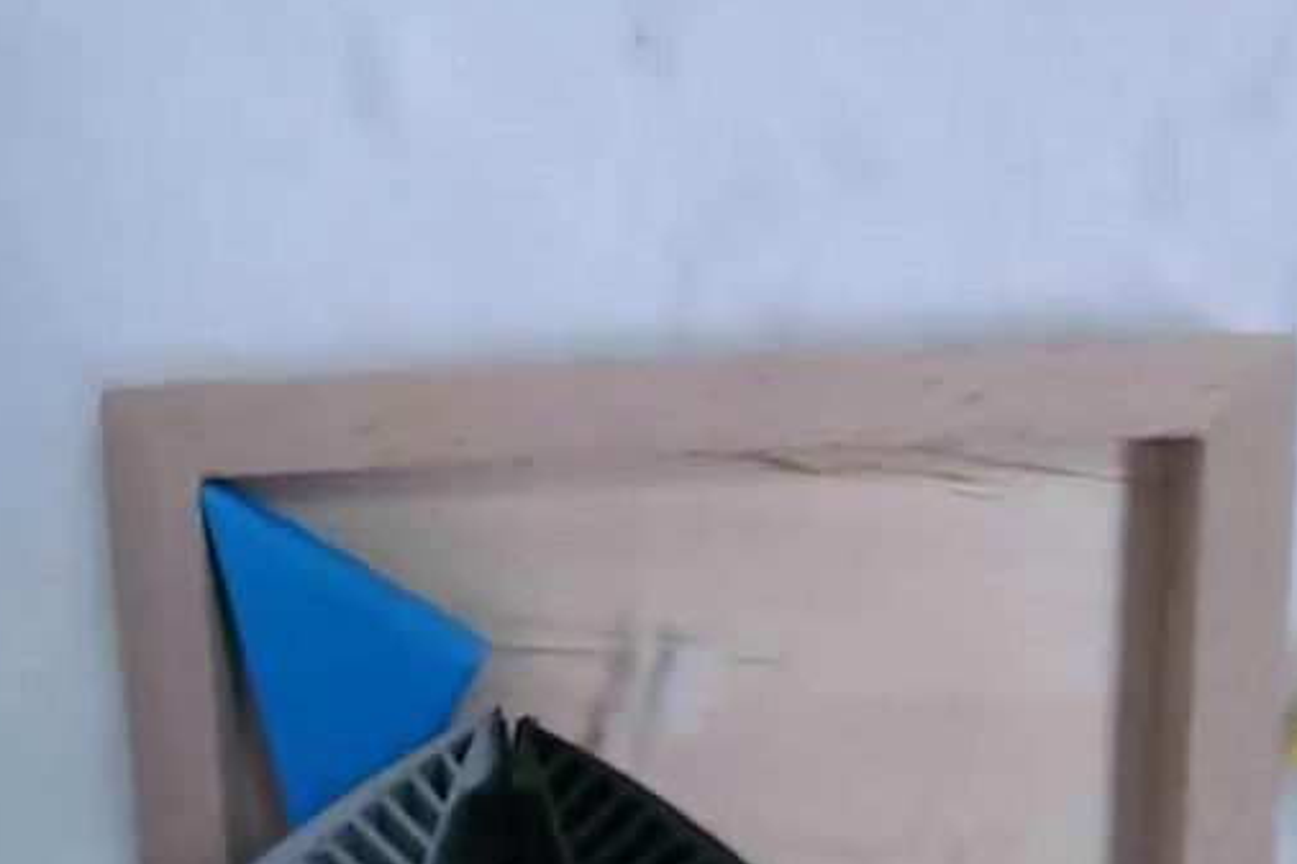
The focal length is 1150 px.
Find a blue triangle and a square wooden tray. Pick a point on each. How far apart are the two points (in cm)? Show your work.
Blue triangle: at (360, 670), depth ≈ 11.8 cm
Square wooden tray: at (929, 619), depth ≈ 12.2 cm
Gap in the image plane ≈ 6.0 cm
Depth gap = 12.2 − 11.8 = 0.4 cm
Total distance = √(gap in the image plane² + depth gap²) = √(6.0² + 0.4²) = 6.0 cm
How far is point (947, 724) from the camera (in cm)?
12.4
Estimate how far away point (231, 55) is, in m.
0.120
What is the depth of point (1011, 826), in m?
0.125
